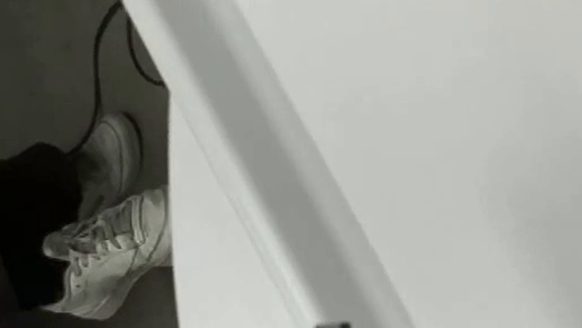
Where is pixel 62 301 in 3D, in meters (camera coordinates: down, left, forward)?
(0.172, 0.278, 1.065)

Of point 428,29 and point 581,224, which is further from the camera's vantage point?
point 428,29

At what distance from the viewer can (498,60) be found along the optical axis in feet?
0.840

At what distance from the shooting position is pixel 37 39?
146.0 centimetres

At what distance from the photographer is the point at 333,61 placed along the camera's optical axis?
294 millimetres

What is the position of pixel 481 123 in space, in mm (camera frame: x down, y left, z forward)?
(-13, -61, 262)

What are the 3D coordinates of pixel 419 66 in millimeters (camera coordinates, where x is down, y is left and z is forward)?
(-32, -42, 273)

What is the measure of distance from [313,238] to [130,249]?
76.2 cm

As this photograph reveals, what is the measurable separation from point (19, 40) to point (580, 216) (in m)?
1.365

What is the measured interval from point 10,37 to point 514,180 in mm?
1366

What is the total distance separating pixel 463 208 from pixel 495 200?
12 mm

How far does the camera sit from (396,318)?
290 millimetres

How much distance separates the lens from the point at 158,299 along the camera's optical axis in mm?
1356

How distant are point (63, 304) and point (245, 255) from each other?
800 mm

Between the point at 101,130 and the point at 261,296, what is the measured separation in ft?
3.470

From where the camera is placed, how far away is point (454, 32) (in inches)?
10.40

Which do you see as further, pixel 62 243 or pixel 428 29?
pixel 62 243

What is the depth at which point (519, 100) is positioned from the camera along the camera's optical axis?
253mm

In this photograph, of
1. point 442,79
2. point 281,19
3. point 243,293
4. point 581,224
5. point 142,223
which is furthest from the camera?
point 142,223

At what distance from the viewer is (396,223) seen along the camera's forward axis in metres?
0.286

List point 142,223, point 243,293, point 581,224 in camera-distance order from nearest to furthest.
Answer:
point 581,224
point 243,293
point 142,223

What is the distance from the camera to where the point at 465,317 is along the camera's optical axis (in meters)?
0.273

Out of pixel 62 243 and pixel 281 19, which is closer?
pixel 281 19
